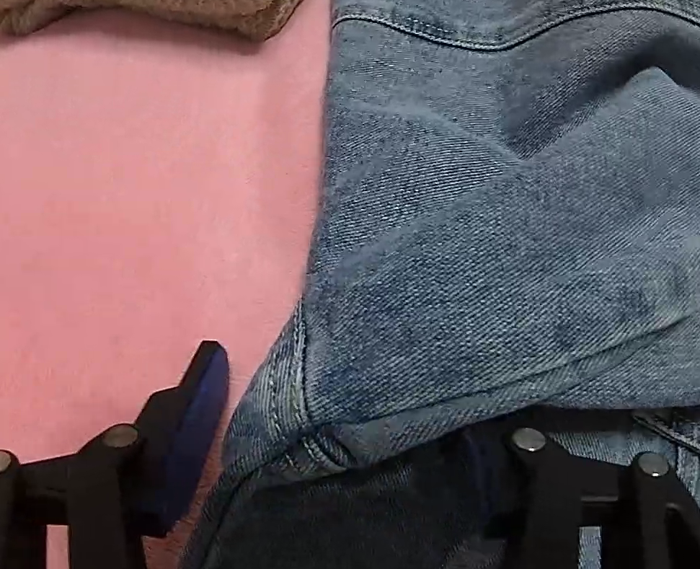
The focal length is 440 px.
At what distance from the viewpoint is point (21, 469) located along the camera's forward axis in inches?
2.60

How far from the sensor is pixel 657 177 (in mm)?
107

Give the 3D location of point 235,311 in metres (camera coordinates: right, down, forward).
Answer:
(-0.036, 0.009, 0.136)

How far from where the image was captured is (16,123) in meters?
0.171

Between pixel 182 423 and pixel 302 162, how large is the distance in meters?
0.103

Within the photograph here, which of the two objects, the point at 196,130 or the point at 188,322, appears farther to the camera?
the point at 196,130

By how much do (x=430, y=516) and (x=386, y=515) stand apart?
0.038 feet

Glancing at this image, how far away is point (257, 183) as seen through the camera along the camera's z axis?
0.502ft

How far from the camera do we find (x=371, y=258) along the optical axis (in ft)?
0.383

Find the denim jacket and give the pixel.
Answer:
(574, 184)

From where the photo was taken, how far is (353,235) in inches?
4.99

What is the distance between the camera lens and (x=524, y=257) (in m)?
0.106

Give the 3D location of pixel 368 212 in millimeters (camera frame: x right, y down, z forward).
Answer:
(5, -21, 131)

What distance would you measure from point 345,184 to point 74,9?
0.237m

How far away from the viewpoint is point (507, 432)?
85mm

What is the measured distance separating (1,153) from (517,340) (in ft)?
0.779

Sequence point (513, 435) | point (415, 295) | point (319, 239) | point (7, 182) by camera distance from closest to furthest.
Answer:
point (513, 435) < point (415, 295) < point (319, 239) < point (7, 182)

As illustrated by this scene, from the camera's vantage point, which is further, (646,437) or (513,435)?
(646,437)

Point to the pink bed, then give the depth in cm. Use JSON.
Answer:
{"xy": [33, 184], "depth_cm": 15.7}
